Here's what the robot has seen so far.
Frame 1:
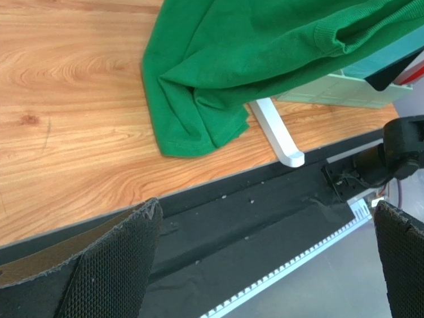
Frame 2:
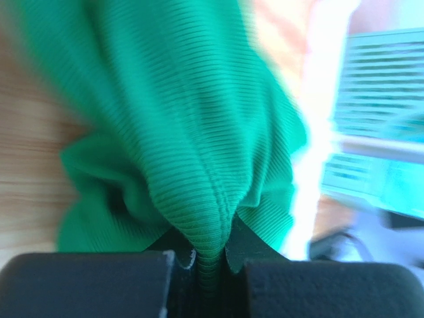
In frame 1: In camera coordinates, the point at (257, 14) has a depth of 41.9 cm.
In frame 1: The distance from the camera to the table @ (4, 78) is 41.0 cm.
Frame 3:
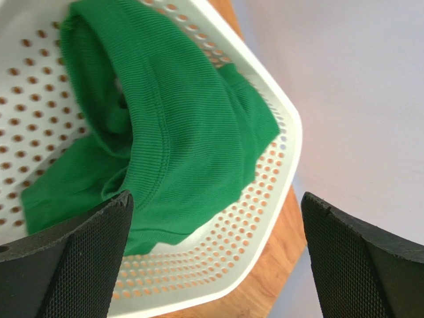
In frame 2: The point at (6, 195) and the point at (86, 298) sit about 12.9 cm from each other.
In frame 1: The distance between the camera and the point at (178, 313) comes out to 39.6 cm.
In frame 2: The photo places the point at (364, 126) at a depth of 41.1 cm.
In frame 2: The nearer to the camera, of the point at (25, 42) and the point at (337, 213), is the point at (25, 42).
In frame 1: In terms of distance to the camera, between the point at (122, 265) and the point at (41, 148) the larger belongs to the point at (41, 148).
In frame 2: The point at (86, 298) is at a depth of 3.1 cm.
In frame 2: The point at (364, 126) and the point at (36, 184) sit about 41.4 cm from each other.
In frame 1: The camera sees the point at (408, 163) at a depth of 52.3 cm.
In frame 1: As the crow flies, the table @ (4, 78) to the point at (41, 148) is 8.3 cm.
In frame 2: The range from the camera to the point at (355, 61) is 44.7 cm.
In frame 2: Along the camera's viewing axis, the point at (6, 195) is 13.1 cm out.
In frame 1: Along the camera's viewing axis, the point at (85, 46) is 47.1 cm out.
